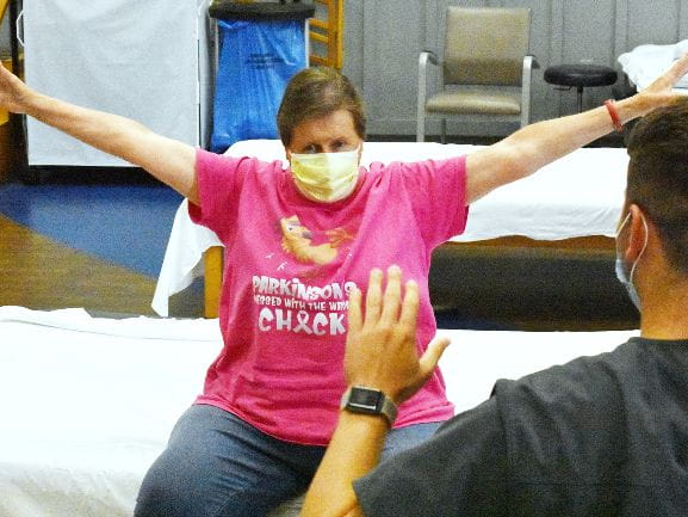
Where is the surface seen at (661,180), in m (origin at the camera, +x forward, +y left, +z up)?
(1.35, -0.33, 0.08)

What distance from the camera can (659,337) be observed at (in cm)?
135

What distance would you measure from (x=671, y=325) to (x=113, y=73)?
19.6 feet

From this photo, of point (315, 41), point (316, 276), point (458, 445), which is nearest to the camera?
point (458, 445)

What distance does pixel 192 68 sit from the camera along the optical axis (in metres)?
7.00

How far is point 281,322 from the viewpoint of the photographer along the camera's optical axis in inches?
90.4

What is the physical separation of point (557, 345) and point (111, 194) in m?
4.25

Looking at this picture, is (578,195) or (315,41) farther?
(315,41)

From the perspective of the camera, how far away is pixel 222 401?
235 cm

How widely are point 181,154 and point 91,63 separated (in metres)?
4.73

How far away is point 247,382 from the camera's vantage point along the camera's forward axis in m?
2.34

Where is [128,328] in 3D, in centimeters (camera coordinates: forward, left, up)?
(321, 54, -18)

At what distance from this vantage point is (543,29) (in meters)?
8.23

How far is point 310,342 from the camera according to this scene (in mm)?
2289

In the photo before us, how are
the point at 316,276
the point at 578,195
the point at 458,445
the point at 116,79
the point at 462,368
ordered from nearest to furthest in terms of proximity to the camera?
the point at 458,445, the point at 316,276, the point at 462,368, the point at 578,195, the point at 116,79

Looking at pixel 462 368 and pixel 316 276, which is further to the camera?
pixel 462 368

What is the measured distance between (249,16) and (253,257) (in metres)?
5.01

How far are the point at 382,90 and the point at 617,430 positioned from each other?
7.20 metres

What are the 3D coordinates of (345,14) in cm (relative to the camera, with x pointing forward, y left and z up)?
(827, -1, 156)

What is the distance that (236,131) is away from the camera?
719 centimetres

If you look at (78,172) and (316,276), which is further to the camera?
(78,172)

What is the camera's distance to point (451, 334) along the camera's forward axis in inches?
125

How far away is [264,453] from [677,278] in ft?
3.61
